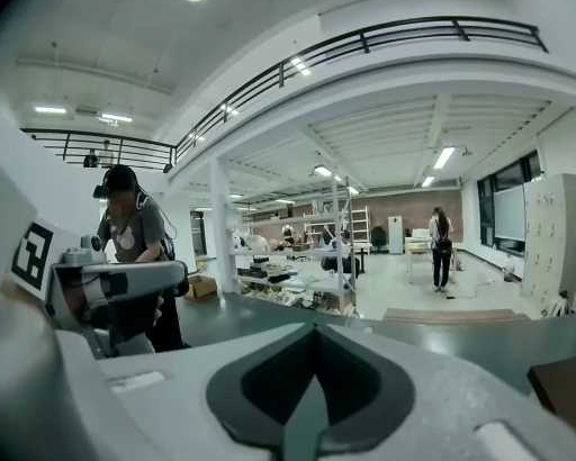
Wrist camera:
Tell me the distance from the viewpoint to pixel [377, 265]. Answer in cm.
464 cm
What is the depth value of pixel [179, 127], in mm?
3877 mm
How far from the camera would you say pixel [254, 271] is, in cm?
275 cm
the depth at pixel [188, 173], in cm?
348 cm
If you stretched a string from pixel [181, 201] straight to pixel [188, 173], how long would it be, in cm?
256 cm
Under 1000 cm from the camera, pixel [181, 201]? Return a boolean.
true
